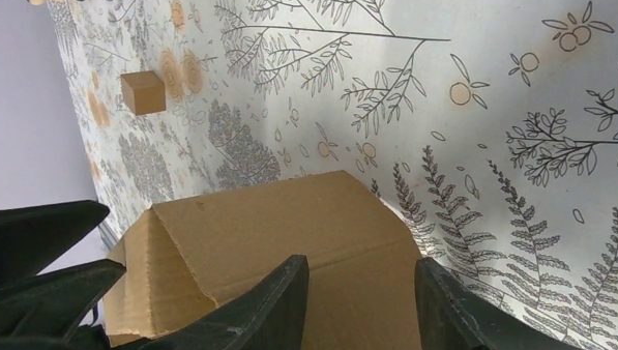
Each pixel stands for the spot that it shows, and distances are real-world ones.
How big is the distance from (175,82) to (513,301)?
0.961 feet

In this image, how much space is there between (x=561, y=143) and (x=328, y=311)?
0.303ft

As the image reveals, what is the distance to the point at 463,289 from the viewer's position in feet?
0.34

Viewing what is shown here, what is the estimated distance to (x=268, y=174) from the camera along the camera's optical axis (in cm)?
28.2

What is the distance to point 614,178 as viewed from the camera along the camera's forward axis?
4.67 inches

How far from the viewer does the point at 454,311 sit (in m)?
0.09

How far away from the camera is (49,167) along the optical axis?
74.7 cm

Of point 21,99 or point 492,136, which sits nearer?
point 492,136

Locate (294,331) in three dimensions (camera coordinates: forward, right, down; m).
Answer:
(0.116, -0.004, 0.041)

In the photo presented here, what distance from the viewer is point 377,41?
0.18 meters

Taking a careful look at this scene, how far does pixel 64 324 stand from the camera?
0.744 feet

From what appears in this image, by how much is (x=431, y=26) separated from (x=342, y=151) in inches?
3.05

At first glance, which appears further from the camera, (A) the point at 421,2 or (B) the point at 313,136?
(B) the point at 313,136

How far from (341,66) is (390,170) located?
0.168ft

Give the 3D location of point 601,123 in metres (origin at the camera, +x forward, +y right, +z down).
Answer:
(0.118, 0.083, -0.015)

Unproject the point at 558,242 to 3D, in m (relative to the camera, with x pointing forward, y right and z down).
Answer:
(0.137, 0.082, 0.022)

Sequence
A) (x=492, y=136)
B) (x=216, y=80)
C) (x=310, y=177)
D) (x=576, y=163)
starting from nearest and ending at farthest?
(x=576, y=163), (x=492, y=136), (x=310, y=177), (x=216, y=80)

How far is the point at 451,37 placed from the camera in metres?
0.15

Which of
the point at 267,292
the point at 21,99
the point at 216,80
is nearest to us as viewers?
the point at 267,292

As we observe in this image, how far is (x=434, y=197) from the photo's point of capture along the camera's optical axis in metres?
0.18

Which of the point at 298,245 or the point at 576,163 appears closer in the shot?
the point at 576,163

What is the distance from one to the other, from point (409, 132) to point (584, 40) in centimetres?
7.4
